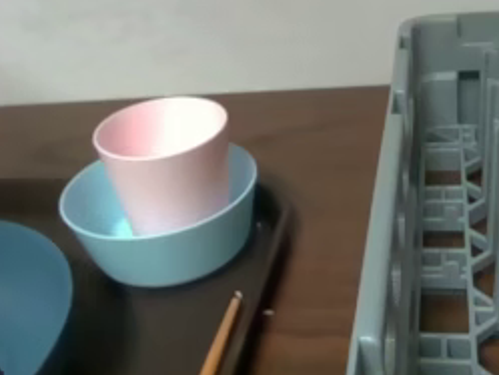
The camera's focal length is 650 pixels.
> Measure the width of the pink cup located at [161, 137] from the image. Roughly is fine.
Roughly 7 cm.
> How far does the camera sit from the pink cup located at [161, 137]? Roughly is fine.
Roughly 39 cm.
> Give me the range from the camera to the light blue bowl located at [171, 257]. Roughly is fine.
Roughly 36 cm.
